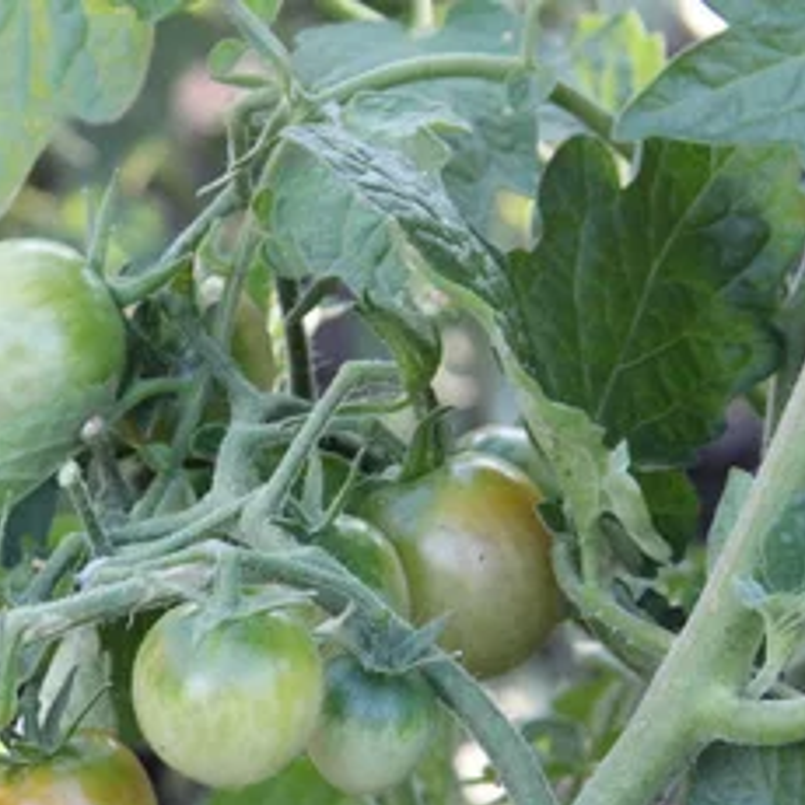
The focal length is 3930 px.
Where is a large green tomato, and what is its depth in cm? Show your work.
Pixel: (474, 561)
Edge pixels: (435, 474), (523, 663)
Size in pixels = sqrt((523 - 435)**2 + (663 - 474)**2) = 208 px
Physical size ~ 4.2 cm
Depth = focal length * physical size / size in pixels = 3930 * 4.2 / 208 = 79.4 cm
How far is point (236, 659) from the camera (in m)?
0.712
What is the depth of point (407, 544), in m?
0.784
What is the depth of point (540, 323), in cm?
80.7
